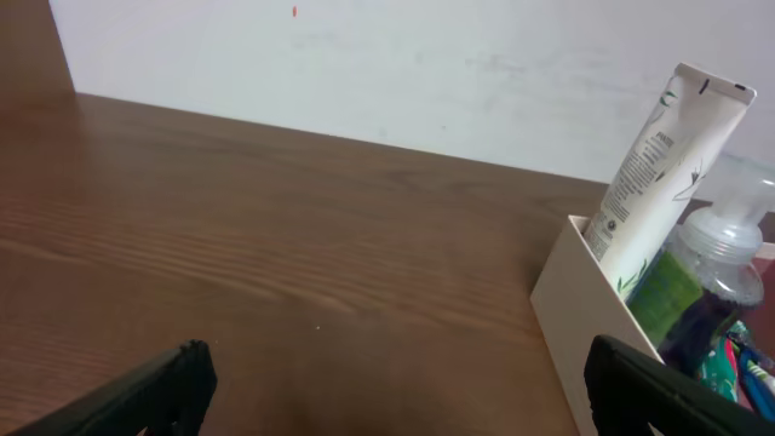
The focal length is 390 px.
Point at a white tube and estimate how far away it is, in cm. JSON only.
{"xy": [704, 103], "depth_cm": 22.0}
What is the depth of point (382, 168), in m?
0.543
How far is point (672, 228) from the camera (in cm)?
27.4
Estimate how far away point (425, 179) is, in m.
0.533
